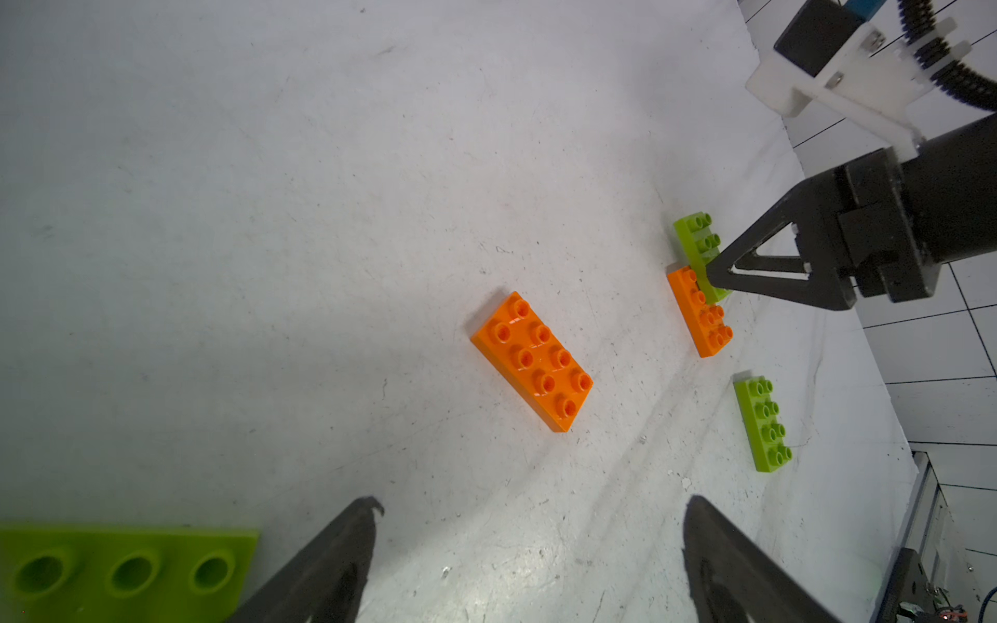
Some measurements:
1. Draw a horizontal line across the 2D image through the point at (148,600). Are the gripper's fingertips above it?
yes
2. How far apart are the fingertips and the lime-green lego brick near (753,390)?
around 9.9 in
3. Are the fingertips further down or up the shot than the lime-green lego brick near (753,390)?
down
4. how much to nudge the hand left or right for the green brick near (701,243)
5.6 in to the right
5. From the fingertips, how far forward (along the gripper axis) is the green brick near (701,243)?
around 7.6 in
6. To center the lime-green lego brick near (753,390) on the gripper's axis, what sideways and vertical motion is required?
7.3 in to the right, 3.3 in down
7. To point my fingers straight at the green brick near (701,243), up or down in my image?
up
